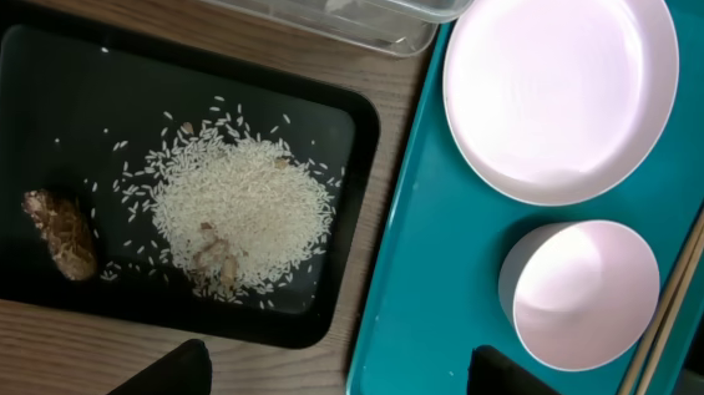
<question>Is the teal tray near (455, 228) located at a straight-line distance greater than 150 mm from the gripper's fingertips?</question>
<answer>yes</answer>
<question>is the black tray near (79, 87) to the right of the robot's gripper?</question>
<answer>no</answer>
<question>Which vertical direction in the frame gets the teal tray near (455, 228) over to the black tray near (79, 87)?</question>
<answer>up</answer>
